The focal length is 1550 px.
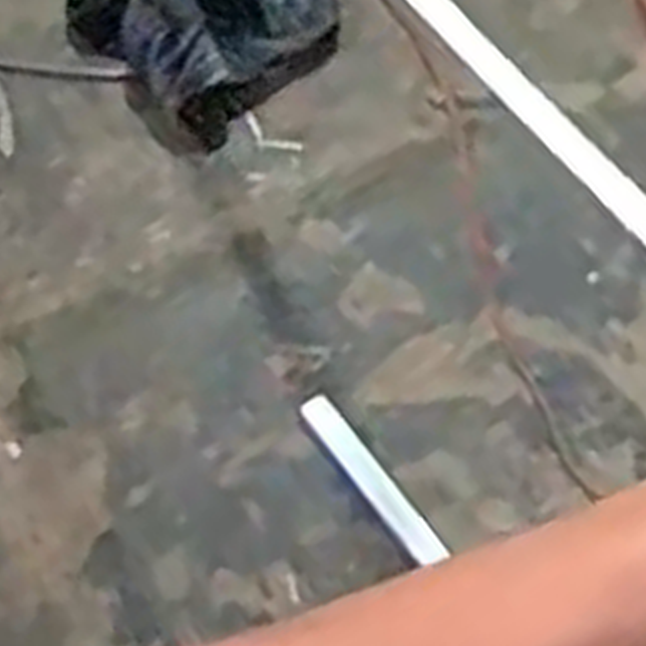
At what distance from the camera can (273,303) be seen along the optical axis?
1632mm

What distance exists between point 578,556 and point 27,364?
4.261 ft

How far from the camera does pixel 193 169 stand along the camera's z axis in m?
1.706

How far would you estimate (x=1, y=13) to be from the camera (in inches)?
69.86

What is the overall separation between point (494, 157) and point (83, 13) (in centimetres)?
49.7

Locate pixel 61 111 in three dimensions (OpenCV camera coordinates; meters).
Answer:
(-0.297, -0.240, 1.734)

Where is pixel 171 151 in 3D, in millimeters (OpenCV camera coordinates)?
(-168, -191, 1708)

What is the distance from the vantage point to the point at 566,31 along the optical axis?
71.73 inches

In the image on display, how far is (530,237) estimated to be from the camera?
5.479 feet

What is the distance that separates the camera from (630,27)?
184.8cm

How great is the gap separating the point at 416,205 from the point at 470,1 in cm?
30.4

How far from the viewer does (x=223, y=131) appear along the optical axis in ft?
5.642

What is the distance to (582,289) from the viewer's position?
165.6 centimetres

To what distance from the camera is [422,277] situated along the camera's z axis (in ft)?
5.403

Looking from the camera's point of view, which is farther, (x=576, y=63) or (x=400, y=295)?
(x=576, y=63)

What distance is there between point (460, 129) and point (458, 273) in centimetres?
17.7

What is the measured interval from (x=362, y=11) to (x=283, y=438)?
549 mm

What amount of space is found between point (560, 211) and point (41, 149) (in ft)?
1.889

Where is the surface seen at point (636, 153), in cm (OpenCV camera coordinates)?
(34.4, -18.7, 172.5)
